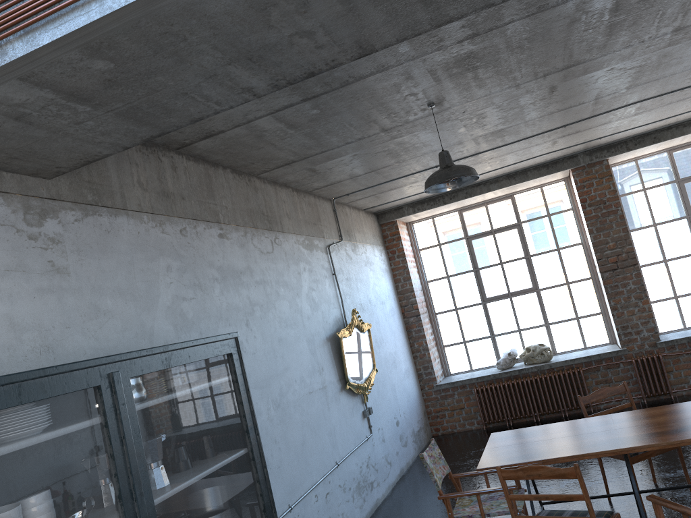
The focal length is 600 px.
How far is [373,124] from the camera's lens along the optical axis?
551 cm

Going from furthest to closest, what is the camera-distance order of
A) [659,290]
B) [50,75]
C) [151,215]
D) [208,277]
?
[659,290], [208,277], [151,215], [50,75]

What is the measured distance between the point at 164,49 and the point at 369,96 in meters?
2.58

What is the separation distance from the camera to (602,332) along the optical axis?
9926 mm

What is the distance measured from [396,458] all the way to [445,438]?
1.84 metres

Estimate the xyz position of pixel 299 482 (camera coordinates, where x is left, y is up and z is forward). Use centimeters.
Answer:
(42, -204, 546)

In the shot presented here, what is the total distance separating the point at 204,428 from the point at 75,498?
98 cm

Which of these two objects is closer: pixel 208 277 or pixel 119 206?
pixel 119 206

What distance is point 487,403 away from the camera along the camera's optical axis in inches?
376

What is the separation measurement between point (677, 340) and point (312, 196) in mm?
5770

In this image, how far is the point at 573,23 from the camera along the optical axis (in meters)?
4.32

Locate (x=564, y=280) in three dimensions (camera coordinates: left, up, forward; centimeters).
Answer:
(-371, -36, 1014)

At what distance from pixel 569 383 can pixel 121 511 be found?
7.87m

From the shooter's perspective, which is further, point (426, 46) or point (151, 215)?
point (151, 215)

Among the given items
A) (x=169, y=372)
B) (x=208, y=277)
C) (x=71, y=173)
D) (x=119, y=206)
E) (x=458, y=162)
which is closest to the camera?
(x=169, y=372)

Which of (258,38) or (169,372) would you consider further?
(169,372)

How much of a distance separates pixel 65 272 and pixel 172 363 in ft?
2.91

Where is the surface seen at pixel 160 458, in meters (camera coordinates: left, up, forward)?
(0.94, -1.01, 3.02)

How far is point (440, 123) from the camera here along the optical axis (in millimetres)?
5991

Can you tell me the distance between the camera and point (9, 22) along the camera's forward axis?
2.21 m

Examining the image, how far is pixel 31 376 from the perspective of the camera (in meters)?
2.40

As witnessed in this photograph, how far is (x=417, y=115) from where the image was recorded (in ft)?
18.2

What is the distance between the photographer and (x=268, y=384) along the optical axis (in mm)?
5378
